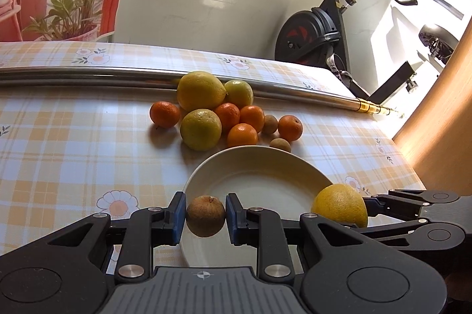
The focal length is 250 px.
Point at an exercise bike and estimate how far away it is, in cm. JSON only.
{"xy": [311, 38], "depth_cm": 112.0}
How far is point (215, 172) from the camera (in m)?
0.24
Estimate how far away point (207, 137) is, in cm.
26.2
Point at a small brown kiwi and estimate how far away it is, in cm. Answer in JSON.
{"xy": [205, 212], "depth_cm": 12.5}
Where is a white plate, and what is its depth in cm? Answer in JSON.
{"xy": [274, 179], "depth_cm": 27.1}
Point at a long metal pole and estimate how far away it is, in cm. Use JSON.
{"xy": [27, 76], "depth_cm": 26.5}
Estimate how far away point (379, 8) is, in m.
0.94
